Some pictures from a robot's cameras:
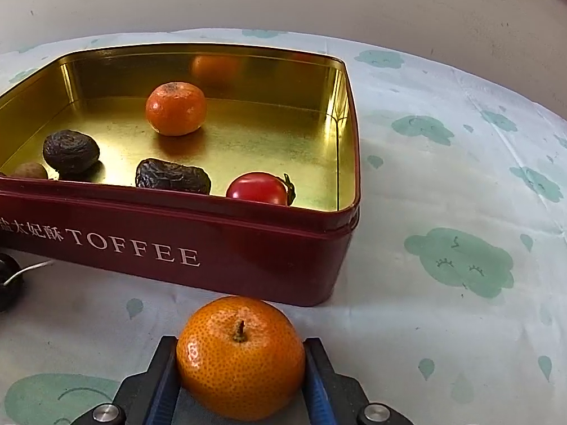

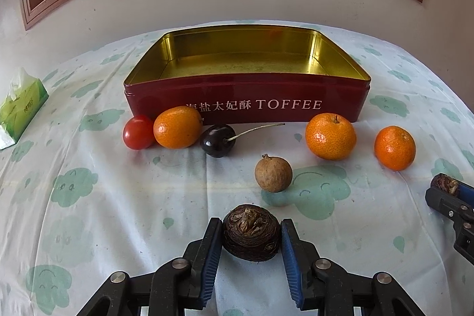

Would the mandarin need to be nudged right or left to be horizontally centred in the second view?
left

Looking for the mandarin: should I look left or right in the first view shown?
left

